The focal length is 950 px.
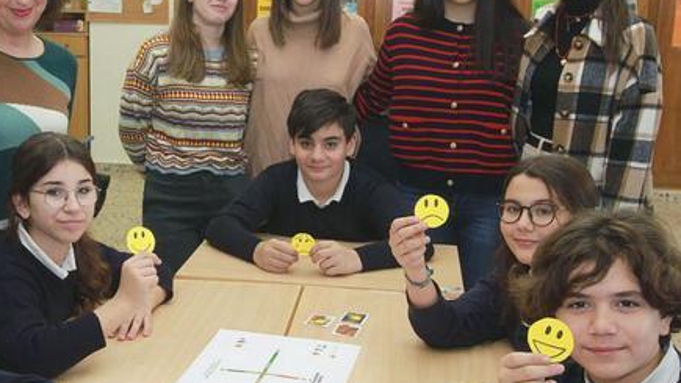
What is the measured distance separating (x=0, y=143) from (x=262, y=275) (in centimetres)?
85

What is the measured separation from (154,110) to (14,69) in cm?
61

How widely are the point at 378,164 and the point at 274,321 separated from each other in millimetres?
1159

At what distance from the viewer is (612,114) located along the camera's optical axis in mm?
2896

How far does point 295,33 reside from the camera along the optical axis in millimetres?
3237

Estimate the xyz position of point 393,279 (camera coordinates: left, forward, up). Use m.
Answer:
(-0.15, 2.85, -0.26)

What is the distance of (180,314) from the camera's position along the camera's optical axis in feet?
7.98

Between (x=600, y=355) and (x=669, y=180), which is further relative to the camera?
(x=669, y=180)

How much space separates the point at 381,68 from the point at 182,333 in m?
1.31

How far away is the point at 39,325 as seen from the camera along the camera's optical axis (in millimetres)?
2033

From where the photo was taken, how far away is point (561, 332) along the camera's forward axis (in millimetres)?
1579

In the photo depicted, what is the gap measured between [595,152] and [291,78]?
98cm

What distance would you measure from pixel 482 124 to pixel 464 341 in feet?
3.22

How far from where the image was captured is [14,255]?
215 centimetres

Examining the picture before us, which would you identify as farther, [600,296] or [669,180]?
[669,180]

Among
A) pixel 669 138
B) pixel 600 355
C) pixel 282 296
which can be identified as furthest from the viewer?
pixel 669 138

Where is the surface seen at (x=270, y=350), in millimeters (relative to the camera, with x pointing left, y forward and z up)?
(163, 2194, -368)

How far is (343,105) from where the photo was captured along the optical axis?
3009 millimetres

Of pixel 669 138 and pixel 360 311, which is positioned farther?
pixel 669 138

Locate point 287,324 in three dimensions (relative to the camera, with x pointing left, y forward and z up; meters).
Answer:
(0.14, 2.41, -0.34)

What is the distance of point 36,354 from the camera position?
1953mm

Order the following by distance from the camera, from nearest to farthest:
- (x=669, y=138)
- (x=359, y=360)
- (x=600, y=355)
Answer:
(x=600, y=355), (x=359, y=360), (x=669, y=138)

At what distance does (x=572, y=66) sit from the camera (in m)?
2.90
